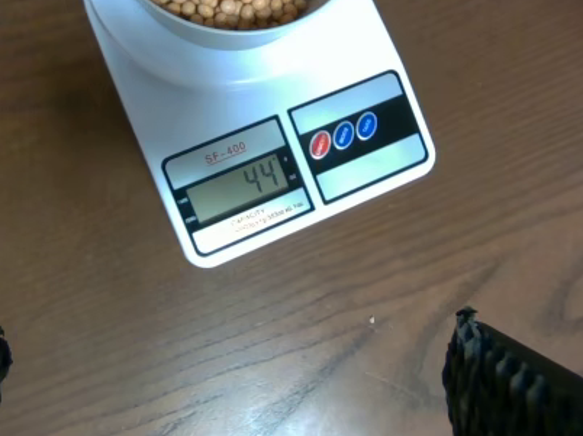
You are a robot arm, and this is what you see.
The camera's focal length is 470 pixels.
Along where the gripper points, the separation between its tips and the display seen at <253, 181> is one hundred fifty-five millimetres.
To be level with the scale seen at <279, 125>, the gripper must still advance one hundred seventy-one millimetres.
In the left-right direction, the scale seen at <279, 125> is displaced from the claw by twenty-seven millimetres right.
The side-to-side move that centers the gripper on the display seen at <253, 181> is twelve millimetres right.
